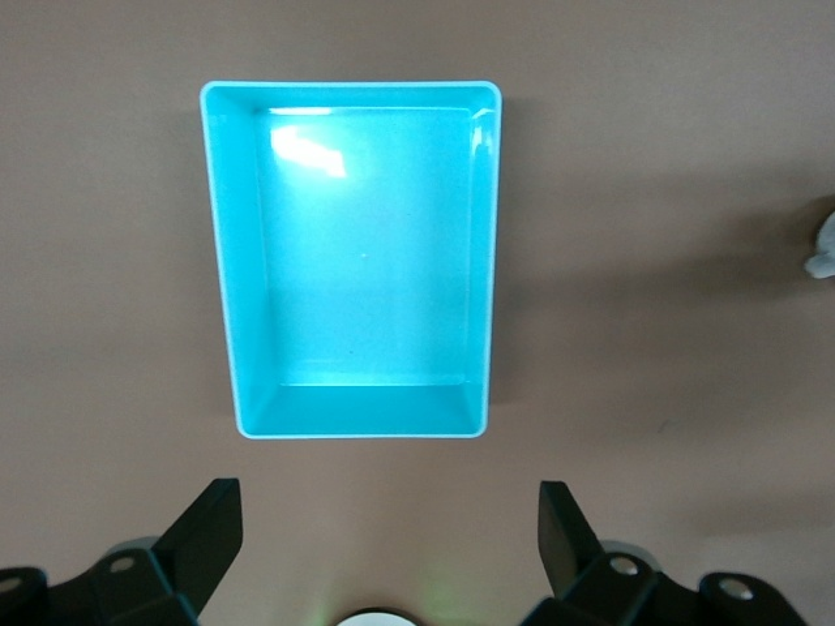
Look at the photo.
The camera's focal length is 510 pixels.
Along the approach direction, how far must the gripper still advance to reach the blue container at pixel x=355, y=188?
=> About 376mm
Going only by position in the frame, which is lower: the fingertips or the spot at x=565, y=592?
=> The spot at x=565, y=592
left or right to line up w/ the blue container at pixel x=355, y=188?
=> Left
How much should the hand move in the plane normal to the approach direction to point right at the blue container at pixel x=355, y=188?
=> 59mm to the left, 165mm up
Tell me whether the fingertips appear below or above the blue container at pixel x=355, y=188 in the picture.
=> Below
